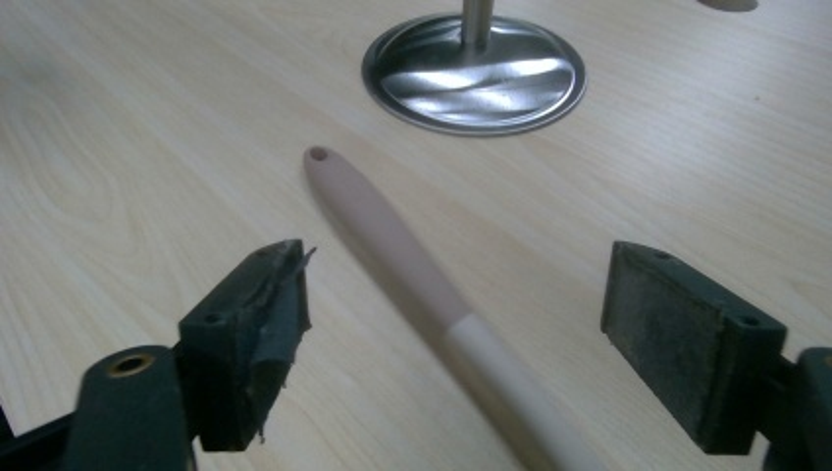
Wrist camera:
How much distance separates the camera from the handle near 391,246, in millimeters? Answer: 196
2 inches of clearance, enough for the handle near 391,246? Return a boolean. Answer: true
